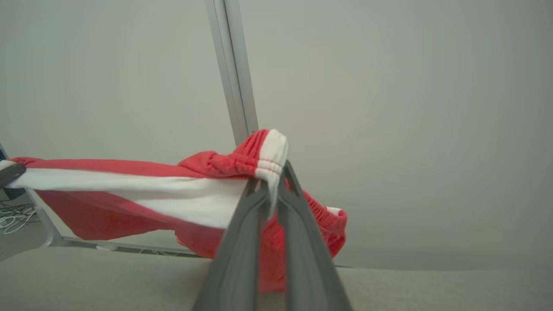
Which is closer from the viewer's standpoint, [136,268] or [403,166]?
[136,268]

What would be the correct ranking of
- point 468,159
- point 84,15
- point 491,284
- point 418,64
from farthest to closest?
point 84,15 > point 468,159 > point 418,64 > point 491,284

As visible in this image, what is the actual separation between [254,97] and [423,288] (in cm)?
44.0

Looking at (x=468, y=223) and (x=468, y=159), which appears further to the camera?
(x=468, y=223)

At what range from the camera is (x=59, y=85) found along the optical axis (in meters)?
0.562

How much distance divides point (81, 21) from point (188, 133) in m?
0.363

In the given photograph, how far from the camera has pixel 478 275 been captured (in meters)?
0.275

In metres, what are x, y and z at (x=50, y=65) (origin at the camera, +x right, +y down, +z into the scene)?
(-0.611, -0.238, 0.543)

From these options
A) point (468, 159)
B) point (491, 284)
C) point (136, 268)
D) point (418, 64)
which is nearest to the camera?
point (491, 284)

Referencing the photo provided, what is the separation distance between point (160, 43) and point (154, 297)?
19.27 inches

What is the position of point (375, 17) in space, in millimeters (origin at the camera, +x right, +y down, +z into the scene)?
(180, -242, 367)

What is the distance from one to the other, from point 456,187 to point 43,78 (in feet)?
3.647

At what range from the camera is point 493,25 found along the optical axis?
0.333 m

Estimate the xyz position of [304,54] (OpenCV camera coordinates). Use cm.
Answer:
(6.0, -19.5, 41.6)

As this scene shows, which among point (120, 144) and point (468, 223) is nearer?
point (468, 223)

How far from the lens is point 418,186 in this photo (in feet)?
1.569

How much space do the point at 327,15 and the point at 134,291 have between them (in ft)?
1.809

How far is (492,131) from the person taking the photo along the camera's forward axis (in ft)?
1.309

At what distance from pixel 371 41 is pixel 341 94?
107 millimetres

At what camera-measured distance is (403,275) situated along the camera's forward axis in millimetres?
291

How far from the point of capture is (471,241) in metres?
0.507

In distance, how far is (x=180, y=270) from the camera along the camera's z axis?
1.081 ft

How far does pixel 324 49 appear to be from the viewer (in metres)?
0.405
